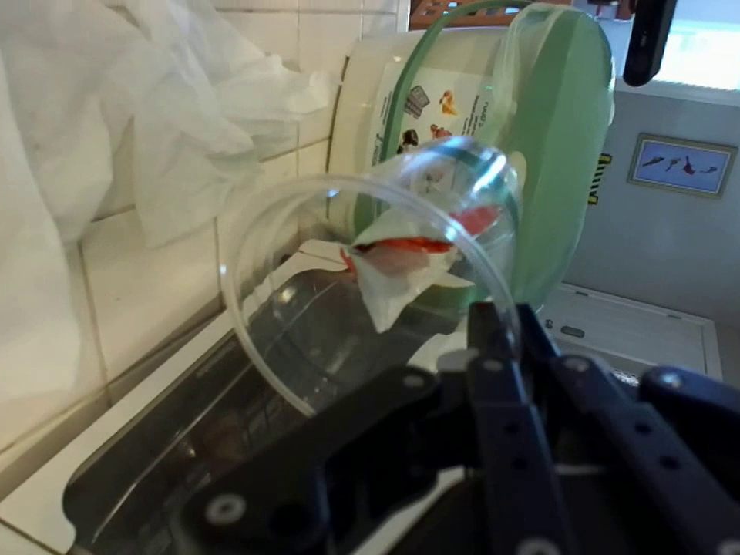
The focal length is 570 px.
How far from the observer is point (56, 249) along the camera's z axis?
262 millimetres

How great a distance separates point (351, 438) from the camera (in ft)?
0.331

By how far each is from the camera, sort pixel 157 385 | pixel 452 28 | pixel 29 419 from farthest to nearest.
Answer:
pixel 452 28, pixel 157 385, pixel 29 419

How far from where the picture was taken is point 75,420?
0.358m

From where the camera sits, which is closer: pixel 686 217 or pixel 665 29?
pixel 665 29

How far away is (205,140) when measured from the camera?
0.353m

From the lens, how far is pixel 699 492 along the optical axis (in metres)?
0.077

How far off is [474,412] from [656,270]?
556.1 centimetres

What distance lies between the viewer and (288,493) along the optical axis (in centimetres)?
8.9

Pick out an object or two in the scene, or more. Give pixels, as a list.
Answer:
- clear plastic cup [324, 309]

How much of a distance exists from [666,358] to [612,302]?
91.0 cm

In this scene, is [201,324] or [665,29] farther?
[665,29]

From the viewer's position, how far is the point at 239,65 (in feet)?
1.314

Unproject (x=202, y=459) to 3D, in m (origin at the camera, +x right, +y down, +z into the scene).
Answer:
(-0.110, 0.121, 0.381)

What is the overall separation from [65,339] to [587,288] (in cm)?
564.7

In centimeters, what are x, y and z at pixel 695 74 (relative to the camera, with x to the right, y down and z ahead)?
(262.5, -163.9, 442.1)

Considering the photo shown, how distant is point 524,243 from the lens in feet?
1.543

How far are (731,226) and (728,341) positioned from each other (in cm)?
99.8
